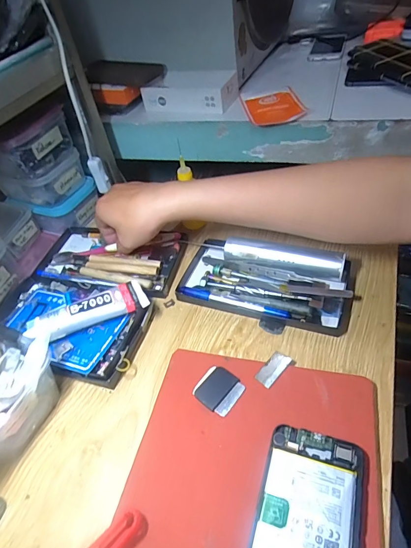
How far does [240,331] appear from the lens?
407mm

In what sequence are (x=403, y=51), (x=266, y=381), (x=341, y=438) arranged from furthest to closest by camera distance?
(x=403, y=51) > (x=266, y=381) > (x=341, y=438)

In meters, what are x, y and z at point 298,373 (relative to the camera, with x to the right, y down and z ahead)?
(0.090, 0.096, 0.350)

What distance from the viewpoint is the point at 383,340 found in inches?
14.68

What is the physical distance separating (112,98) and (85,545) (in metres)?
0.610

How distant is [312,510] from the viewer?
10.50 inches

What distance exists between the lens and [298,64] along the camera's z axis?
2.344 feet

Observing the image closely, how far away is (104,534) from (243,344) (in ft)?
0.678

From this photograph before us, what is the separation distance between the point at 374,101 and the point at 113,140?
0.441 metres

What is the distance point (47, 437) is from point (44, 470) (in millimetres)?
30

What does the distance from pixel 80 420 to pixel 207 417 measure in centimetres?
12.8

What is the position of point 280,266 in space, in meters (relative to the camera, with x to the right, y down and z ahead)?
(0.091, -0.009, 0.438)

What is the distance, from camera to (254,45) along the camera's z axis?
0.640 metres

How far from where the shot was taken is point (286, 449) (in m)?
0.300

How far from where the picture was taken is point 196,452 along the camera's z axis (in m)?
0.314

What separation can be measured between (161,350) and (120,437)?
9.8 centimetres

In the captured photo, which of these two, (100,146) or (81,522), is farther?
(100,146)

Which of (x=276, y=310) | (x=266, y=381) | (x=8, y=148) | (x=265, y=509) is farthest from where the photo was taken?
(x=8, y=148)

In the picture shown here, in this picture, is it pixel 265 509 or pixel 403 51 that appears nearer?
pixel 265 509

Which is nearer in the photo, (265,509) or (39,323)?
(265,509)

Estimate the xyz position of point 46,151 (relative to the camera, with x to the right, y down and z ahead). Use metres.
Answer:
(-0.239, -0.183, 0.543)

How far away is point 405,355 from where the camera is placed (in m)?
0.796

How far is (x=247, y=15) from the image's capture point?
0.577 m
